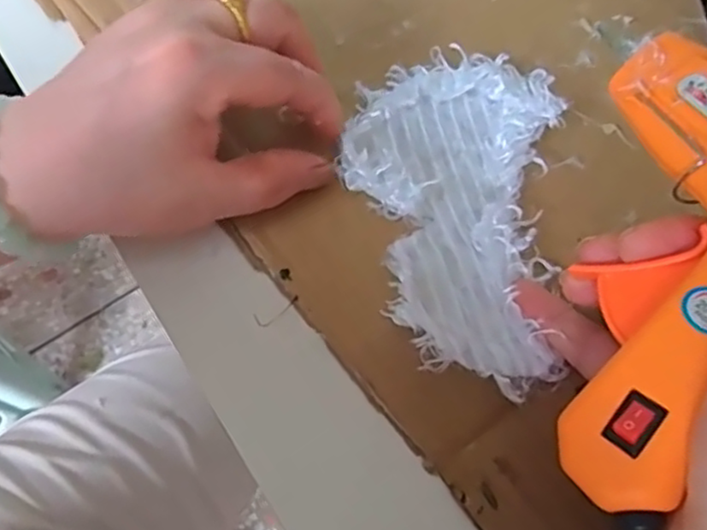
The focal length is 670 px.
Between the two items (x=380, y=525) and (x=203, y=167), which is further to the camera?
(x=380, y=525)

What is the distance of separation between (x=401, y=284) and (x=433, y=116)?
81 mm

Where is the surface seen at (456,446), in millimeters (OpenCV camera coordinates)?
(35, 61, 228)

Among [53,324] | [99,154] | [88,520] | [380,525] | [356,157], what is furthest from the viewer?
[53,324]

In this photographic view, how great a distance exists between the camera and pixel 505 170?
26.6cm

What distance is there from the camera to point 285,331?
1.735 ft

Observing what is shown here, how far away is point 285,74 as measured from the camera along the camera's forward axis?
237 mm

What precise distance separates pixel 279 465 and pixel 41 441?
170mm

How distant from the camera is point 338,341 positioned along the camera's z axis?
24.7cm

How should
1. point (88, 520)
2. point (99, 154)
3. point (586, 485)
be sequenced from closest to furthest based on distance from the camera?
point (586, 485) < point (99, 154) < point (88, 520)

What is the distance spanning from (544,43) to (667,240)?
0.143m

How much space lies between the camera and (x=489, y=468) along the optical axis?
222 millimetres

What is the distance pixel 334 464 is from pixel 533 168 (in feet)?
1.037

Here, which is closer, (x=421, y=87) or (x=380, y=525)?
(x=421, y=87)

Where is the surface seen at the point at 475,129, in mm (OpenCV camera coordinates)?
(50, -56, 278)

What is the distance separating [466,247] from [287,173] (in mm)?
73

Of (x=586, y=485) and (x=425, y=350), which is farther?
(x=425, y=350)

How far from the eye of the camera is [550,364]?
230 mm

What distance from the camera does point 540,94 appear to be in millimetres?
273

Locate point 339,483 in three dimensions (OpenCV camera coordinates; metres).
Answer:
(-0.010, 0.163, 0.502)

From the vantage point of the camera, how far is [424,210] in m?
0.260

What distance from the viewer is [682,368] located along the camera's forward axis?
6.98 inches

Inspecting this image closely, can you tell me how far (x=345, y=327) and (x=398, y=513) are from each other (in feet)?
0.921
